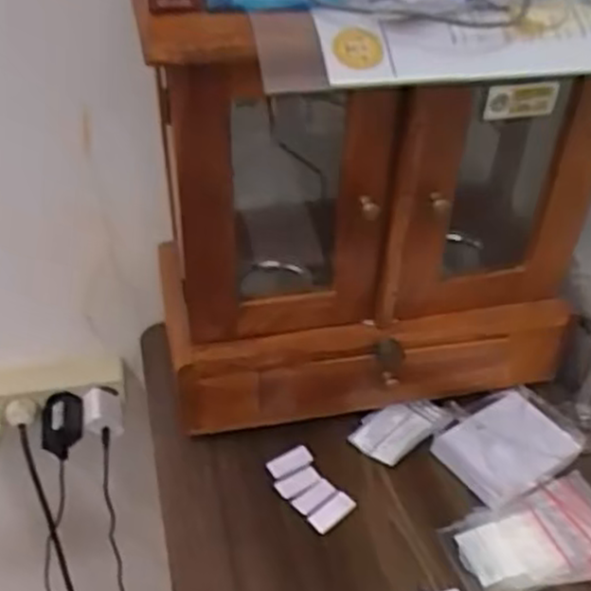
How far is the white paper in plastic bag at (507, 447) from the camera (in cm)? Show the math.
Edges: (461, 481), (557, 411)
Physical span ~ 11.2 cm
Apparent span = sqrt((557 - 461)**2 + (481 - 411)**2) = 119 px
Focal length ~ 750 px
Distance = focal length * physical span / apparent span = 750 * 11.2 / 119 = 70.6 cm
